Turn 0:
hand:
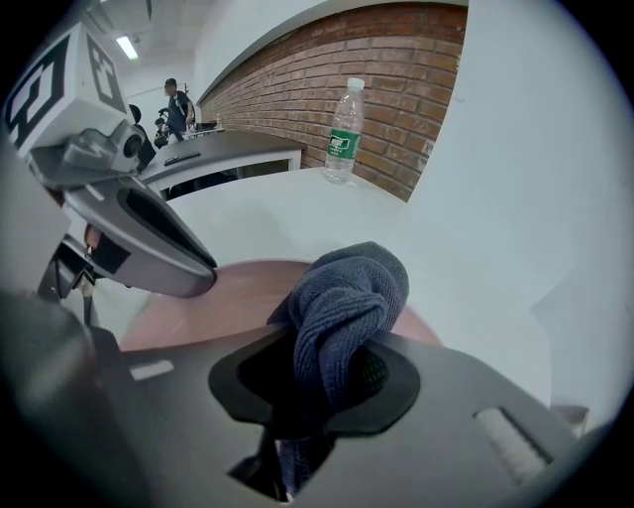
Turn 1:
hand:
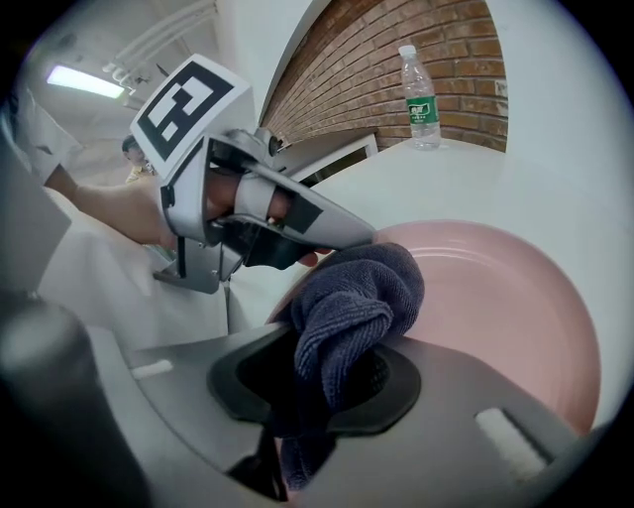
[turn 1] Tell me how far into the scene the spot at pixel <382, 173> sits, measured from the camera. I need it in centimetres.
The camera is 26.2 centimeters from the spot at pixel <382, 173>.
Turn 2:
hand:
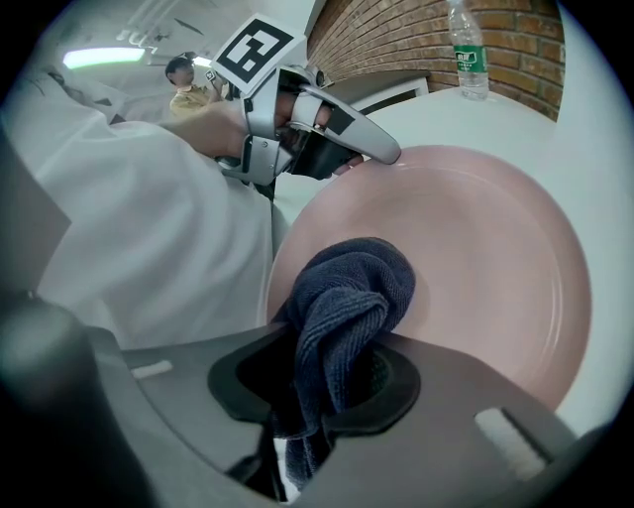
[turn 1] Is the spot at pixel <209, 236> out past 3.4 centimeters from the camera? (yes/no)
Yes.
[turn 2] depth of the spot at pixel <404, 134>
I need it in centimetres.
19.0 centimeters.
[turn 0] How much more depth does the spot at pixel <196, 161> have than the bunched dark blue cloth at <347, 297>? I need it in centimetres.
by 37.4 centimeters
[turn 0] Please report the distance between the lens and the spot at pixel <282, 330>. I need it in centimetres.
It's about 8.5 centimeters away.
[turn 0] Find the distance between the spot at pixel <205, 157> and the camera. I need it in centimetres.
Somewhere near 48.4 centimeters.
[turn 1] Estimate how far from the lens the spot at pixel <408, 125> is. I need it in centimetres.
Close to 48.3 centimeters.
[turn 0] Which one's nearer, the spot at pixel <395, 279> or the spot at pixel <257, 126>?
The spot at pixel <395, 279>, by the look of it.
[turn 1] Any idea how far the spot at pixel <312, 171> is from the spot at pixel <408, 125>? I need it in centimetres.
Straight line: 48.8 centimeters.
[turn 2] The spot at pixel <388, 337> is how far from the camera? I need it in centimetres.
I'd estimate 7.1 centimeters.
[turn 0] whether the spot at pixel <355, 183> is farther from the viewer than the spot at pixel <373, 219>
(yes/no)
Yes.
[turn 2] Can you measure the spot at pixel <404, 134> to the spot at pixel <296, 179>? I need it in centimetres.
21.4 centimeters or so.
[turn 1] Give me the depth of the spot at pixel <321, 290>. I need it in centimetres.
Roughly 8.9 centimeters from the viewpoint.
